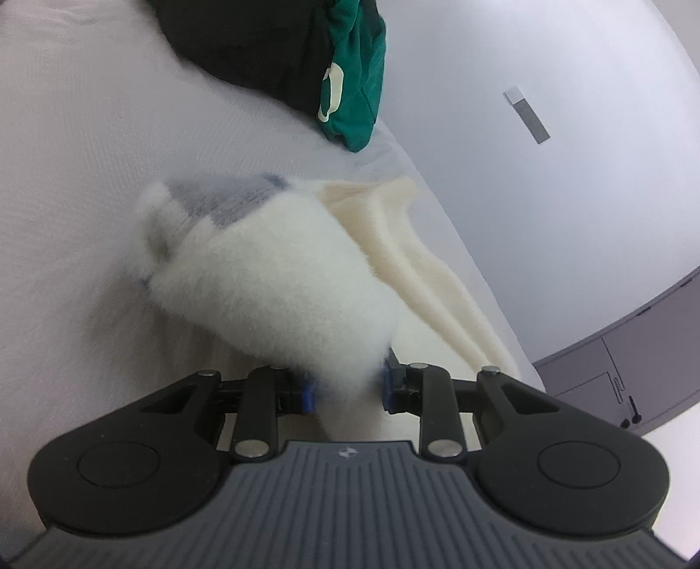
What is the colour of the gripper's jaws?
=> Black and dark grey
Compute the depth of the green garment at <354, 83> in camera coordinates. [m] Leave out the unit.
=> 0.47
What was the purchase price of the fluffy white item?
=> The photo does not show what the fluffy white item cost, so its price cannot be determined.
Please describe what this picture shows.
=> A dark two-jawed gripper is positioned at a fluffy white and grey item on a pale fabric surface, with cream fabric beside it, a black and green cloth item behind it, and a white wall and grey cabinet-like panels to the right.
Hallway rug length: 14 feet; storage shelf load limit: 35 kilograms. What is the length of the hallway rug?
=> The hallway rug is 14 feet long.
